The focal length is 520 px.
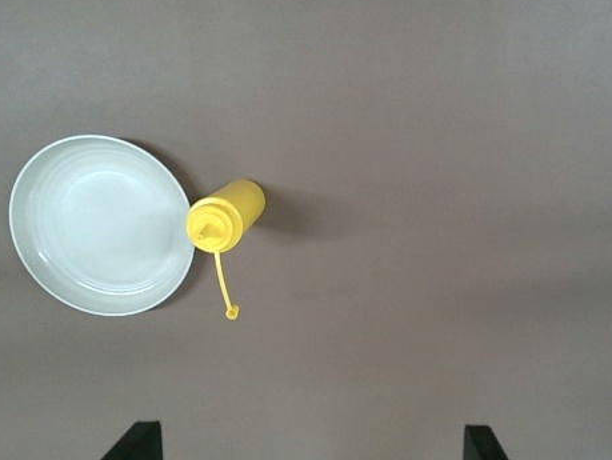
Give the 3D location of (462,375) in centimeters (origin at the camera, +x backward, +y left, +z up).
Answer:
(-59.9, -18.7, -17.5)

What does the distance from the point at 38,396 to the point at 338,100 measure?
51.1 centimetres

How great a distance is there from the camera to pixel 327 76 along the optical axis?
53.5 cm

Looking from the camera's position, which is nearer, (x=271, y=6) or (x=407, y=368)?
(x=271, y=6)

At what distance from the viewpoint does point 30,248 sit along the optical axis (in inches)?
23.13

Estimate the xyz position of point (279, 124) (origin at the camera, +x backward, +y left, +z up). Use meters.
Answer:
(-0.551, 0.027, 0.110)

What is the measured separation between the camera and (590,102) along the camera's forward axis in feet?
1.69

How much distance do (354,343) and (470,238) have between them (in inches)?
7.15

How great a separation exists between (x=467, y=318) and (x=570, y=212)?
16.4 cm

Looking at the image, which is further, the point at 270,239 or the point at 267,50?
the point at 270,239

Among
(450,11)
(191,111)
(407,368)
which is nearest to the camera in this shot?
(450,11)

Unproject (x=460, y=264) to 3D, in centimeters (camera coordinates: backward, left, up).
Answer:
(-56.7, -17.4, -3.9)

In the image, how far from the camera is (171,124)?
1.844 feet

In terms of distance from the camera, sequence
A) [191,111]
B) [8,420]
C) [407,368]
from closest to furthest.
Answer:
[191,111] < [407,368] < [8,420]

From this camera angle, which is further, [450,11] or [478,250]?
[478,250]

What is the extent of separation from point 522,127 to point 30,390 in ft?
2.15

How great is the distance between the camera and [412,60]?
52.4cm

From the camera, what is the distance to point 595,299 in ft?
1.85

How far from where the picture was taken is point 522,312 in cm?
57.5

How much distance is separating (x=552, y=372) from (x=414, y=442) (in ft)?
0.62

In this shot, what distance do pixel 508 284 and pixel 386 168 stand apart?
0.19 meters

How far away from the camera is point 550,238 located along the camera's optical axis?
55.2 centimetres

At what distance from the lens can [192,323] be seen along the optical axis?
61.4 cm
